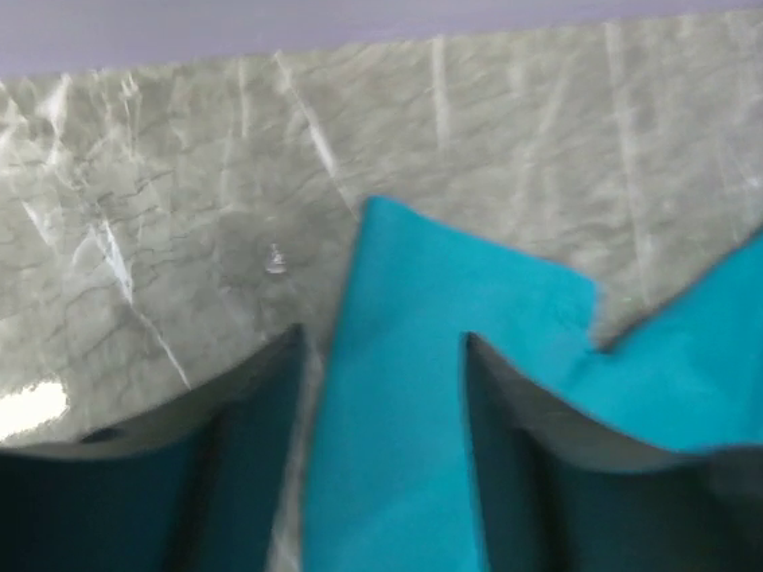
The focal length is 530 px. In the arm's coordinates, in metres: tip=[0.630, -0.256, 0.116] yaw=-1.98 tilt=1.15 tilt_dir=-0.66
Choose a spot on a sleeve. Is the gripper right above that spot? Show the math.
Sleeve: pixel (419, 303)
Spot straight below the gripper: (293, 357)
Error right in the picture ~ 0.060 m
Error up in the picture ~ 0.028 m
Picture right, in the arm's axes = (cos(yaw), sin(yaw)) = (cos(-1.98), sin(-1.98)) = (-0.398, -0.917)
Picture up, in the arm's axes = (-sin(yaw), cos(yaw)) = (0.917, -0.398)
Move = error right * picture right + error up * picture up = 0.060 * (-0.398, -0.917) + 0.028 * (0.917, -0.398) = (0.002, -0.066) m
Target = tip + move = (0.630, -0.256) + (0.002, -0.066) = (0.632, -0.322) m
Distance to move = sqrt(0.002**2 + (-0.066)**2) = 0.066 m
Lined up (within 0.02 m)? 0.066 >= 0.02, so no
